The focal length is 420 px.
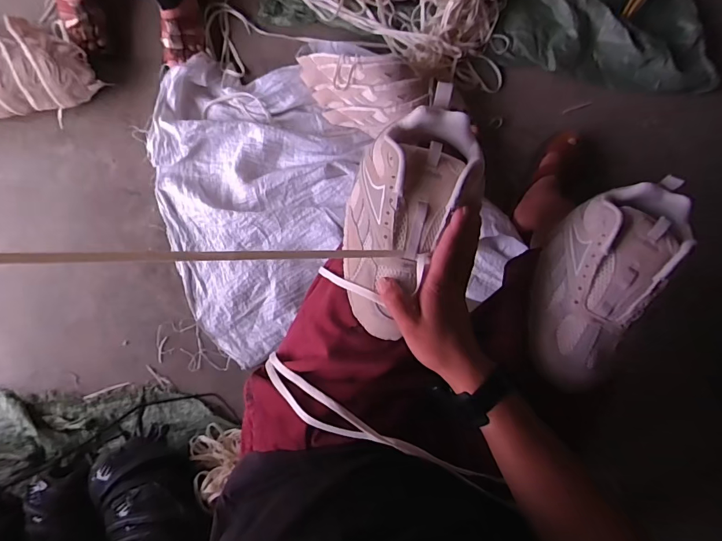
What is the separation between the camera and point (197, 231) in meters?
0.960

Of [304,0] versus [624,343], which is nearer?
[624,343]

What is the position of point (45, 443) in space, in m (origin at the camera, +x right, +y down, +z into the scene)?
(-0.659, 0.362, 0.883)

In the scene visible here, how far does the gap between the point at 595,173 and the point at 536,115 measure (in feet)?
0.883

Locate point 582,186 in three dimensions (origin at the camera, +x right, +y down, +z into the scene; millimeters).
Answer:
(451, -172, 860)

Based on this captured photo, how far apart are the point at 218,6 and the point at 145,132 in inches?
14.04

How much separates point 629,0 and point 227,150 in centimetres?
98.8

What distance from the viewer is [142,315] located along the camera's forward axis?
36.99 inches

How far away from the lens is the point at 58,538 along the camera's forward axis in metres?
0.747

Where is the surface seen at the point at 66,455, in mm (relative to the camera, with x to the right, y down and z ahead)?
(-607, 383, 871)

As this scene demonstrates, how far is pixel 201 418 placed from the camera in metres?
0.907

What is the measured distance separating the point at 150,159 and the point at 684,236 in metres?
1.007

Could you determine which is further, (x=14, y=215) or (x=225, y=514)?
(x=14, y=215)

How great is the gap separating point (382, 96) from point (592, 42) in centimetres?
55.4

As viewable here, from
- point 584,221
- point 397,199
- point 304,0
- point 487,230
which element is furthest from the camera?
point 304,0

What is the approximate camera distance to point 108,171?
985 mm

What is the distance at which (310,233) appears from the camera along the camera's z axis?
0.959 metres

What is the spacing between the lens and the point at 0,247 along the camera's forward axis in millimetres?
958

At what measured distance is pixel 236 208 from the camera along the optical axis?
972 millimetres

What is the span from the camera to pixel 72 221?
3.206 feet

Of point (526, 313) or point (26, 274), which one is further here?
point (26, 274)

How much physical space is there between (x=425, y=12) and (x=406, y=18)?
48mm

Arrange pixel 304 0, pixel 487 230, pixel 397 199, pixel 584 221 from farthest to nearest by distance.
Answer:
pixel 304 0 > pixel 487 230 > pixel 584 221 > pixel 397 199
